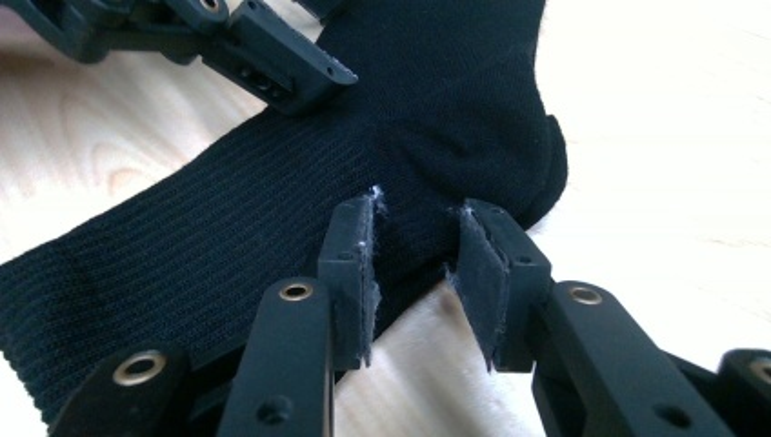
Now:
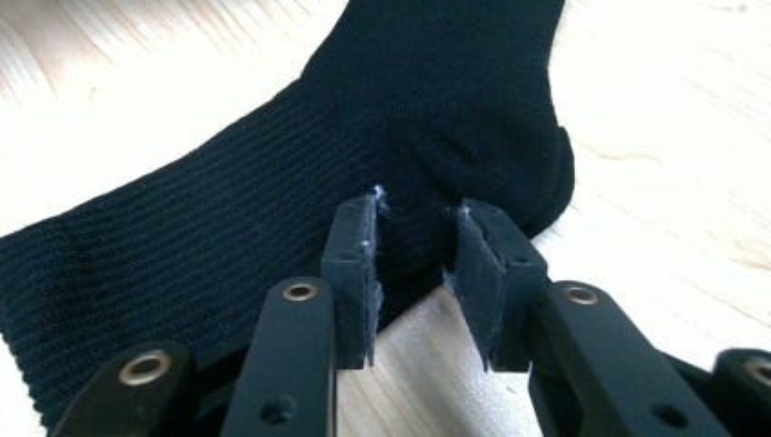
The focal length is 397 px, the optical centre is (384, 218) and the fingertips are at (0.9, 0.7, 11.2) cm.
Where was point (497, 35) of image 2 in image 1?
[482, 27]
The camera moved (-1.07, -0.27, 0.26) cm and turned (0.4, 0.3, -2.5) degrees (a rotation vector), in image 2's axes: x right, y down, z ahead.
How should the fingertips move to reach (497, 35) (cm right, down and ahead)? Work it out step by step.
Match in image 1: (482, 27)
Lens distortion: small
Without the rotation = (482, 27) rotated by (-0.4, -0.3, 2.5) degrees = (488, 35)
Disparity in x = 488 - 497 = -9 px, too small to triangulate
Depth: about 14.2 cm
Right of the camera = (x - centre x) * depth / focal length = (497 - 384) * 14.2 / 397 = 4.0 cm
Down from the camera = (y - centre y) * depth / focal length = (35 - 218) * 14.2 / 397 = -6.5 cm
From the fingertips = (right, down, depth) - fingertips = (4.0, -6.5, 14.2) - (0.9, 0.7, 11.2) = (3.1, -7.2, 3.0) cm
Would the fingertips close on that exact spot? no
